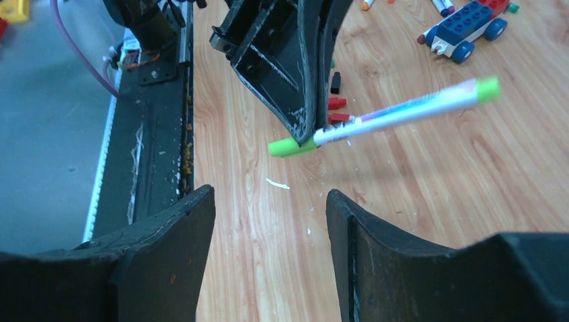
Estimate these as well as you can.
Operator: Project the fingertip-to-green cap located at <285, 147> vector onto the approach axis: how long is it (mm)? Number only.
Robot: 54
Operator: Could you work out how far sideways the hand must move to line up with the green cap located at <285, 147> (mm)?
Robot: right 8
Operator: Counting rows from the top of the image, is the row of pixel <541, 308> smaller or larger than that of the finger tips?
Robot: larger
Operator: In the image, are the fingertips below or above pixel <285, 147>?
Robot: below
